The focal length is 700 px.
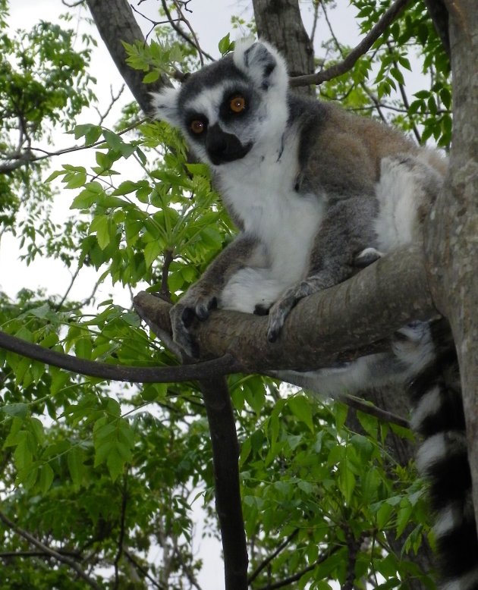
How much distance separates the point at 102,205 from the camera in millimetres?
3031

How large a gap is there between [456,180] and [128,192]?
67.0 inches

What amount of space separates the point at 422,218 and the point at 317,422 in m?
3.39

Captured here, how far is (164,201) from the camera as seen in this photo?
3062 mm

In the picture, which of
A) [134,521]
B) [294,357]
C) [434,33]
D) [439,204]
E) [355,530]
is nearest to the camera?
[439,204]

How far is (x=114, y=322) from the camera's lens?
3293 mm

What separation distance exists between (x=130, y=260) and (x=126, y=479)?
3311 millimetres

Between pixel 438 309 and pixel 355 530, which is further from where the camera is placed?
pixel 355 530

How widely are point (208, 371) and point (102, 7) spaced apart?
3.76m

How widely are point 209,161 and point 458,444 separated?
2.20 meters

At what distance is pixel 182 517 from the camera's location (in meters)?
6.30

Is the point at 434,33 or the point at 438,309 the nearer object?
the point at 438,309

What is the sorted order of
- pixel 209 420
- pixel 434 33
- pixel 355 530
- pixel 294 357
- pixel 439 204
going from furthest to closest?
pixel 434 33 → pixel 355 530 → pixel 209 420 → pixel 294 357 → pixel 439 204

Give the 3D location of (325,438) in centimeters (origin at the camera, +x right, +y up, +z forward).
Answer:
(45, -76, 369)

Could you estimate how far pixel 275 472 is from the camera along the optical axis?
4234mm

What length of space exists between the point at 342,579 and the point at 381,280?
89.3 inches

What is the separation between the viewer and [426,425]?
2734 mm

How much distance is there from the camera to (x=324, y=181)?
334 cm

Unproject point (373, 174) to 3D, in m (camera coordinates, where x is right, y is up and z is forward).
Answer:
(0.65, 0.58, 3.36)

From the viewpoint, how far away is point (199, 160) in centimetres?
429

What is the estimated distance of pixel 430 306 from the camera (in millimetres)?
1838

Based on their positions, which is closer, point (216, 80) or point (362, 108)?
point (216, 80)

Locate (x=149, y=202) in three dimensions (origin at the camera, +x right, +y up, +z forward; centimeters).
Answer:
(-40, 42, 313)
